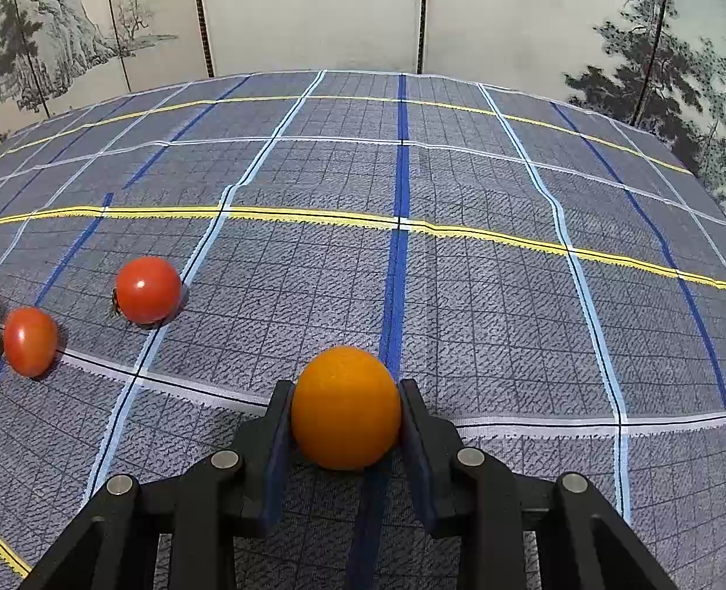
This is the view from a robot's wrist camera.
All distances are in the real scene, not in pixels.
[INFO] point-to-point distance the spot at pixel (193, 233)–the spot at pixel (621, 353): 237 mm
[INFO] nearer the camera, the spot at pixel (193, 233) or the spot at pixel (365, 386): The spot at pixel (365, 386)
[INFO] viewer distance to the spot at pixel (501, 382): 131 mm
[INFO] the spot at pixel (490, 112) to the spot at pixel (501, 382) straight line: 310 mm
[INFO] lens-to-spot at pixel (300, 140) distance: 260 mm
[INFO] the spot at pixel (621, 353)/the spot at pixel (490, 112) closer to camera: The spot at pixel (621, 353)
